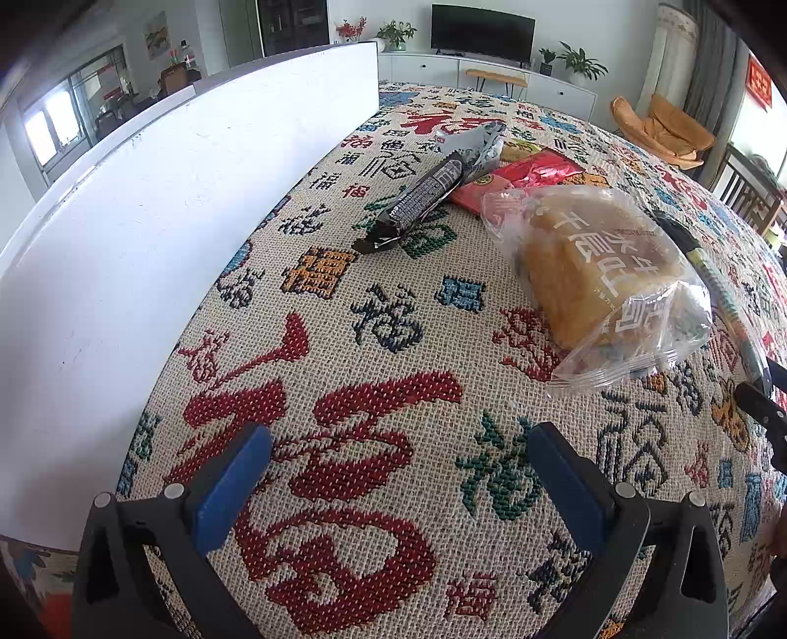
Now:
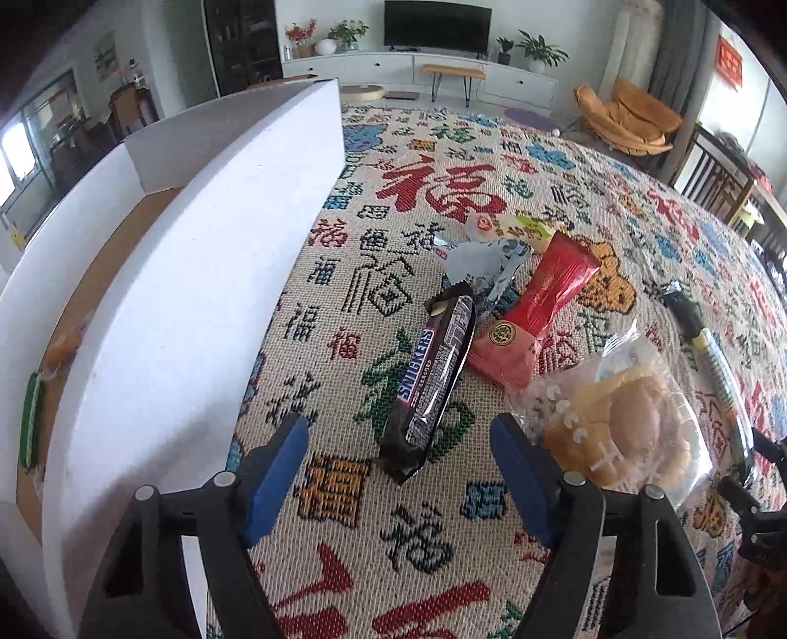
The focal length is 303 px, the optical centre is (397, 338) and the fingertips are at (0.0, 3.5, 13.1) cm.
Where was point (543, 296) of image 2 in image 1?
[521, 164]
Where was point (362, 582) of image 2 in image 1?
[318, 350]
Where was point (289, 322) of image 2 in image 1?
[315, 181]
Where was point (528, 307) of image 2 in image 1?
[507, 168]
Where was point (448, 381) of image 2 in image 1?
[433, 198]
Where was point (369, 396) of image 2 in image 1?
[368, 216]
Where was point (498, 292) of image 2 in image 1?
[482, 158]
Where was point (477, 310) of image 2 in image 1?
[466, 173]
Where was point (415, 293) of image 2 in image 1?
[419, 170]
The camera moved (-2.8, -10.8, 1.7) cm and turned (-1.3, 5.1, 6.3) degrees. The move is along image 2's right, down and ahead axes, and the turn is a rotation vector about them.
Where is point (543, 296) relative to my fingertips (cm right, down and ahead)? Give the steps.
In image 1: (521, 164)
Lens distortion: too large to triangulate
Estimated depth ≈ 15.9 cm
Right of the camera ≈ 8.3 cm
Down from the camera ≈ -2.4 cm
From the fingertips = (right, down, depth) - fingertips = (8.3, -2.4, 15.9) - (0.0, 3.5, 13.1) = (8.3, -5.9, 2.8) cm
Between the fingers? no
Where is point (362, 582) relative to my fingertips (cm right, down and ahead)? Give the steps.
In image 1: (318, 350)
Lens distortion: too large to triangulate
Estimated depth ≈ 10.8 cm
Right of the camera ≈ -1.7 cm
Down from the camera ≈ 11.5 cm
From the fingertips = (right, down, depth) - fingertips = (-1.7, 11.5, 10.8) - (0.0, 3.5, 13.1) = (-1.7, 8.0, -2.3) cm
Between the fingers? no
